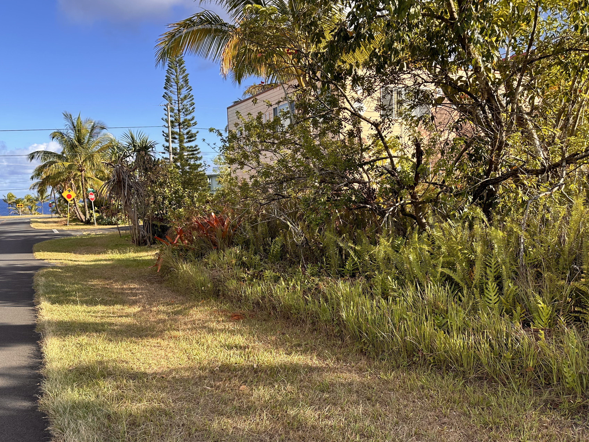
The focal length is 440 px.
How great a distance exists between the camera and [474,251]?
5.24 metres

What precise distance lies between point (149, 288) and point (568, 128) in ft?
25.2

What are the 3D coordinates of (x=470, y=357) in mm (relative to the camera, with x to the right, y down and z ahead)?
(1504, 1168, 3826)

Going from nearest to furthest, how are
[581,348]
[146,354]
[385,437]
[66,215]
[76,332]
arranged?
[385,437] → [581,348] → [146,354] → [76,332] → [66,215]

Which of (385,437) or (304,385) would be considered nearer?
(385,437)

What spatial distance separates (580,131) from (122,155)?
13397 millimetres

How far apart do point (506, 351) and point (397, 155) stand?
4285 millimetres

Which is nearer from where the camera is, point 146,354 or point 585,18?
point 146,354

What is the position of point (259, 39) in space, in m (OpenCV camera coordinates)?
(-0.58, -2.96, 7.27)

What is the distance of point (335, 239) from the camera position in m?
6.48

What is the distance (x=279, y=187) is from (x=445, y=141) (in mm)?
2724

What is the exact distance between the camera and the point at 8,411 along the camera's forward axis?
353 cm

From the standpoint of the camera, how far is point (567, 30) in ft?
20.1

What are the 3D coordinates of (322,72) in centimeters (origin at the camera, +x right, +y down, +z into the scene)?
(41, -221, 668)

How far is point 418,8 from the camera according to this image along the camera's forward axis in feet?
16.6

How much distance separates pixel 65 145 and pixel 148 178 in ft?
80.9

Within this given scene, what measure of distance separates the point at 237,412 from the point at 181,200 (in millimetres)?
12401

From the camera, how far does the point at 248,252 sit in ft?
25.8

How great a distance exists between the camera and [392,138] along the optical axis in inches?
284

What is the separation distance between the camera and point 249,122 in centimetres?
785

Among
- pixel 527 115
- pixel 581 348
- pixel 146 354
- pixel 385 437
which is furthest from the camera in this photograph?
pixel 527 115

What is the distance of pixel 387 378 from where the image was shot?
3.85 meters

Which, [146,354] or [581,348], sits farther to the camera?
[146,354]
